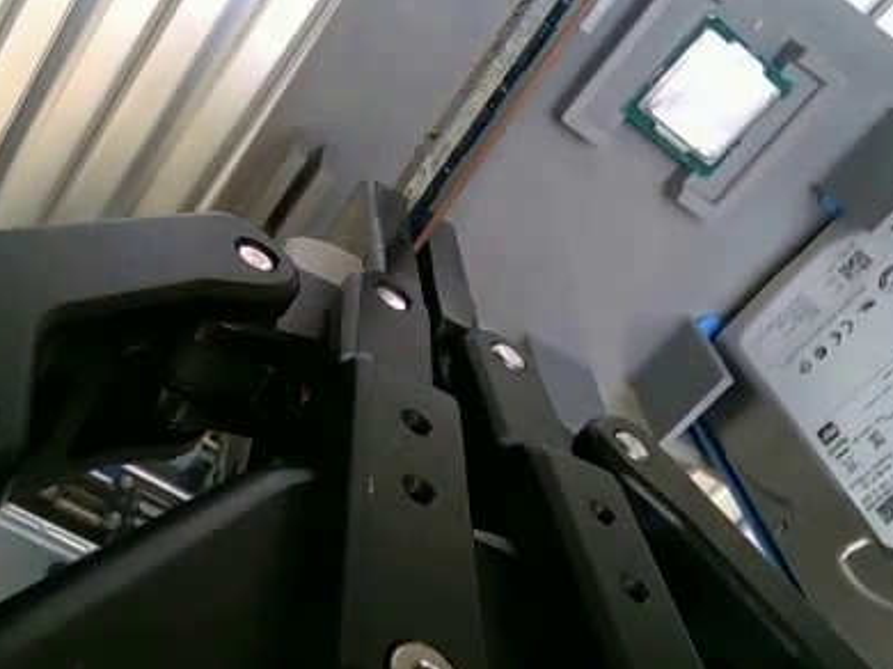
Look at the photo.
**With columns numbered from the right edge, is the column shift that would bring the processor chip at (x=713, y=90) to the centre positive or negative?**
Positive.

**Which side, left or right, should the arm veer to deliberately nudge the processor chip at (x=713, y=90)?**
Right.

